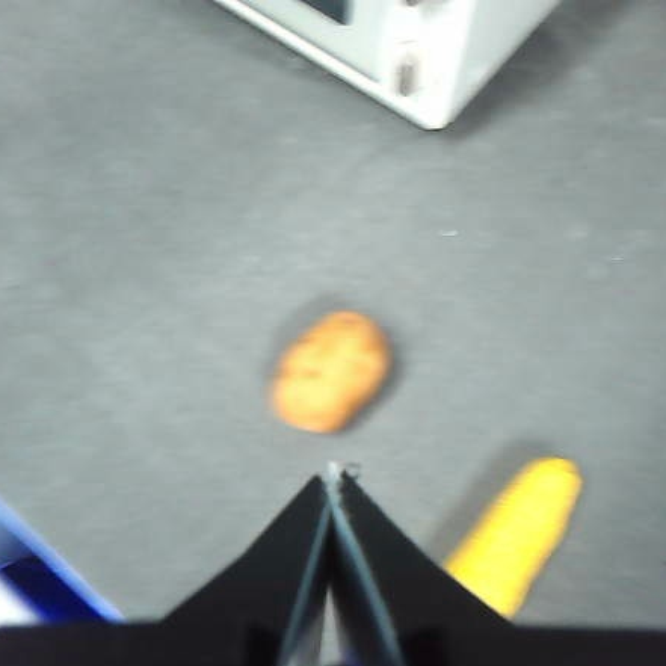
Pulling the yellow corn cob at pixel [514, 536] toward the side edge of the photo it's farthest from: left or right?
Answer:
left
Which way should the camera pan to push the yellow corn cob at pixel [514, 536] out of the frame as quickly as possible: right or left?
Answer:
left
